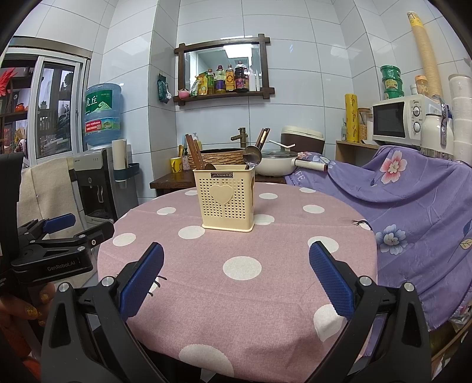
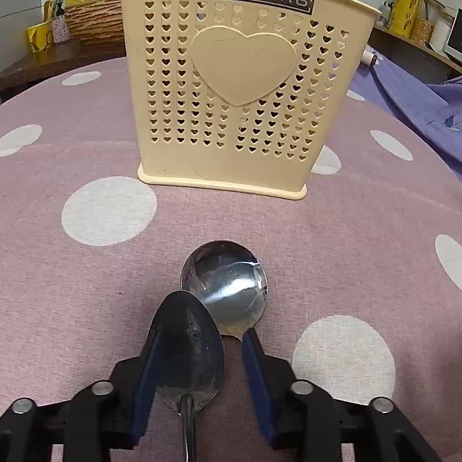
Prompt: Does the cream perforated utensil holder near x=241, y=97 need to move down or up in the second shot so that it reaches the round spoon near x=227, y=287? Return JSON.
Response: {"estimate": "down"}

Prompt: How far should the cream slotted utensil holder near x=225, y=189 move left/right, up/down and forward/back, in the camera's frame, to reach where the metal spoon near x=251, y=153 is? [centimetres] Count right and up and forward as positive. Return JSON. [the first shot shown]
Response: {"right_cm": 6.0, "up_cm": 8.1, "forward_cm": -1.4}

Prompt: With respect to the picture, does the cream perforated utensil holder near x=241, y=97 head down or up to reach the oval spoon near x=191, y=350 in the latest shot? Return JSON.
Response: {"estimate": "down"}

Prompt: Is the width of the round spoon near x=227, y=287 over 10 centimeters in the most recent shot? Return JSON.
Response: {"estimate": false}

